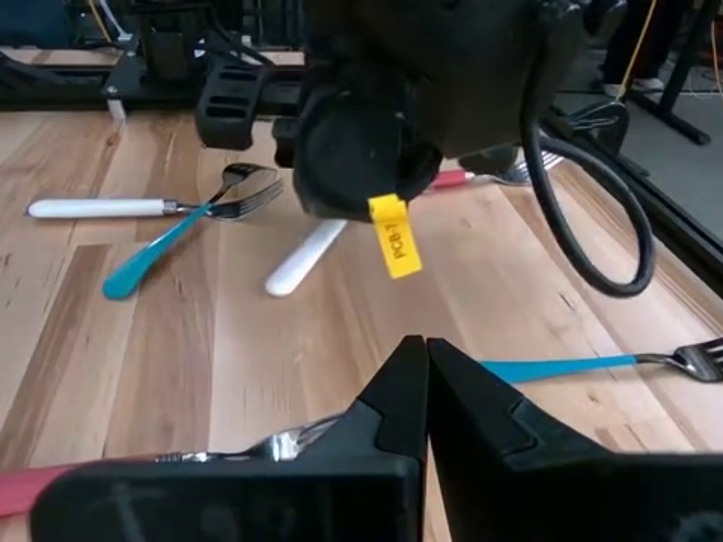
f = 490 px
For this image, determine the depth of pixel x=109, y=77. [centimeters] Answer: approx. 47.7 centimeters
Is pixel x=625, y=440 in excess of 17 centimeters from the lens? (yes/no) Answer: yes
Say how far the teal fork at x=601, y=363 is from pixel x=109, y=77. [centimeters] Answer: approx. 49.3 centimeters
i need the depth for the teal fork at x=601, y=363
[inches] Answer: approx. 10.1 inches
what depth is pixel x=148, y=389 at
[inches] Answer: approx. 9.4 inches
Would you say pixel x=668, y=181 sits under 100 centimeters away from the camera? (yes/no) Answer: no
